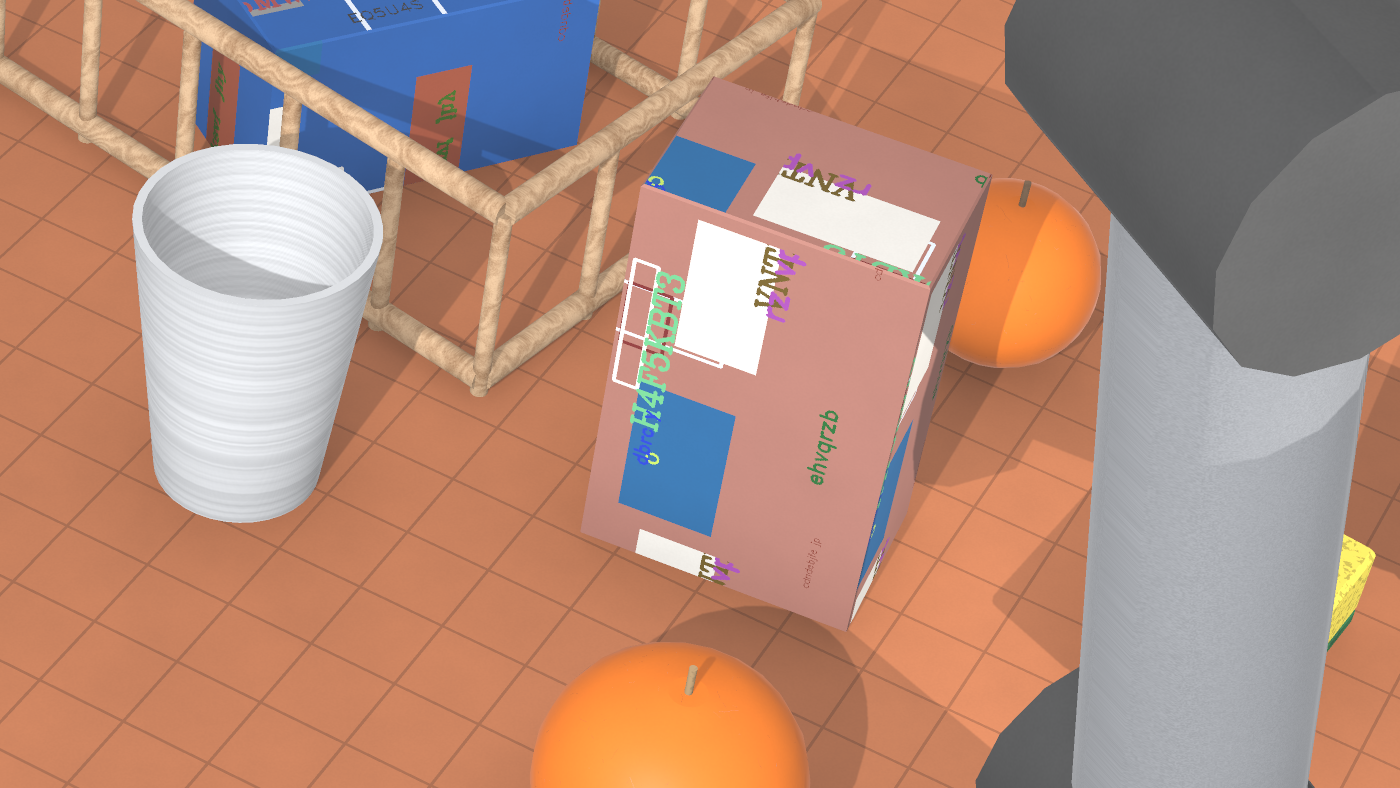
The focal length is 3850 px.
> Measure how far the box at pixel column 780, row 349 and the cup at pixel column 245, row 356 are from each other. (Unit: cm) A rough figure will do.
17 centimetres
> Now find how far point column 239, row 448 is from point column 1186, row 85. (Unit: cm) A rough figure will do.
53 centimetres
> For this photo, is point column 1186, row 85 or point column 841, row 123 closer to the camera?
point column 1186, row 85
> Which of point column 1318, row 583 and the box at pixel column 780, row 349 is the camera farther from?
the box at pixel column 780, row 349
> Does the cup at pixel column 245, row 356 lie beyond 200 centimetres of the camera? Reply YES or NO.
NO
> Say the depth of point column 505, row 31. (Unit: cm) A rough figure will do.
137 centimetres
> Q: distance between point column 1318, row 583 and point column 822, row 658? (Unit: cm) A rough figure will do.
39 centimetres
